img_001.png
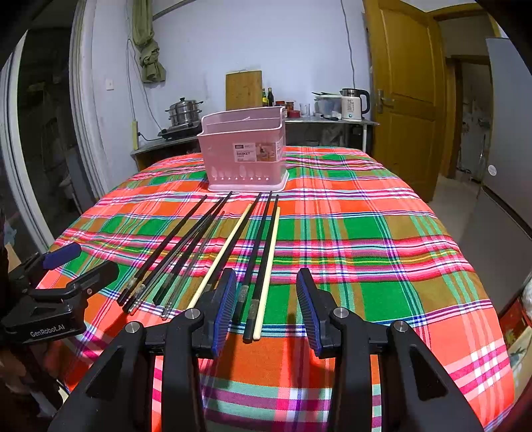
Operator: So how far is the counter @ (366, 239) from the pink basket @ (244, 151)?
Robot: 226 millimetres
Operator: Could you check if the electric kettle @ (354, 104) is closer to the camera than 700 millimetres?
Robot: No
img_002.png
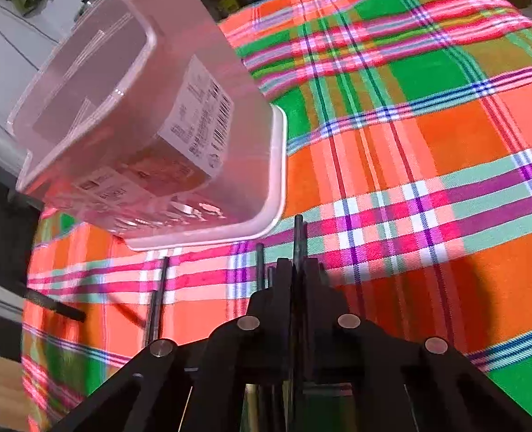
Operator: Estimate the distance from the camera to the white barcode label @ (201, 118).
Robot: 104 millimetres
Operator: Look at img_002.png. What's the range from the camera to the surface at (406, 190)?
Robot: 122 millimetres
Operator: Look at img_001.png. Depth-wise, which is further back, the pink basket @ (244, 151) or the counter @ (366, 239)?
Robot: The pink basket
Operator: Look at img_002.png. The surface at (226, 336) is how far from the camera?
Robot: 71 millimetres
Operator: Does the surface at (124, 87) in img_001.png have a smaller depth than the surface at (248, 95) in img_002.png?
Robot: No
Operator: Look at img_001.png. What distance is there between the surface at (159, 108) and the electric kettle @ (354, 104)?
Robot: 1657 millimetres
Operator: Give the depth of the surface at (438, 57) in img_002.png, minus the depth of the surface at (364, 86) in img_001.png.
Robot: -1224 millimetres
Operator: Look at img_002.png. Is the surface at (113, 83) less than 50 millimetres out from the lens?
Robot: No
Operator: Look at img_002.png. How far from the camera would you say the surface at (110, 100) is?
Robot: 71 millimetres
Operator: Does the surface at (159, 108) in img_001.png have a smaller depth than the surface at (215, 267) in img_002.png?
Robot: No
